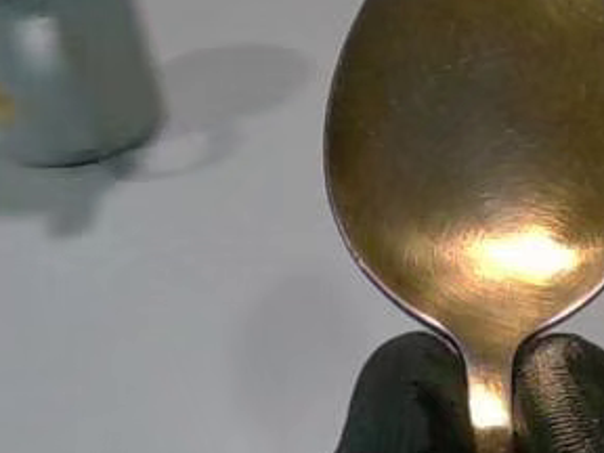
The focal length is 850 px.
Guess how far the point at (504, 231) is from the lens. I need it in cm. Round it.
11 centimeters

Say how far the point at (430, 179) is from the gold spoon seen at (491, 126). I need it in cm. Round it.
1 centimeter

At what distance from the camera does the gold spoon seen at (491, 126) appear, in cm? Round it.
11 centimeters

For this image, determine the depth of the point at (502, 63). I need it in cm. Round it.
12 centimeters

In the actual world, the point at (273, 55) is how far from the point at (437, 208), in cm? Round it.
35 centimeters

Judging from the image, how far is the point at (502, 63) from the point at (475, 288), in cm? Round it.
3 centimeters

